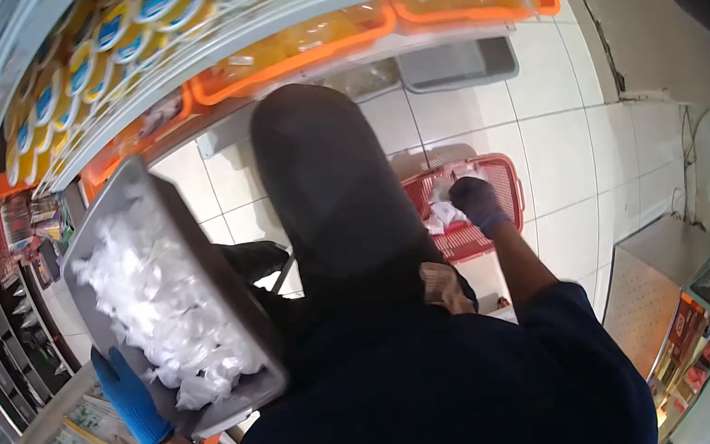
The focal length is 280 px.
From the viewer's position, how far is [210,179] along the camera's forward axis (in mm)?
969

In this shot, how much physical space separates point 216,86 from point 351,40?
0.224 metres

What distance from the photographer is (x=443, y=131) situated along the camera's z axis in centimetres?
91.0

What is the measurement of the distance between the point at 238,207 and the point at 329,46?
79.0cm

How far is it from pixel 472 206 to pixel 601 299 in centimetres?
123.8

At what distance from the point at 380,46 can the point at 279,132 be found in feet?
0.853

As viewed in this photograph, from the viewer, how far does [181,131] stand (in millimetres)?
444

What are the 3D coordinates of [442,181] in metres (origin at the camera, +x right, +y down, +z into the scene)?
(0.213, -0.097, 0.660)

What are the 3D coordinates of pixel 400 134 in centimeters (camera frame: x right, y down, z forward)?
(15.3, -29.5, 91.5)

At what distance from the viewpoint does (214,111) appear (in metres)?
0.461

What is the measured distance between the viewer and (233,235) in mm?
1025

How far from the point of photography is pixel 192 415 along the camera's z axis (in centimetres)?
34.9

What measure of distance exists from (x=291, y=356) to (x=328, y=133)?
1.158ft

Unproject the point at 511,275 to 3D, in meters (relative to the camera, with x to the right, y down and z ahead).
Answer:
(0.295, 0.099, 0.467)

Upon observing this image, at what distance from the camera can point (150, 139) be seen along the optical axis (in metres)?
0.373

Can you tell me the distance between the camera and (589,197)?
3.049ft

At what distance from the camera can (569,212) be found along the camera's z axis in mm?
960
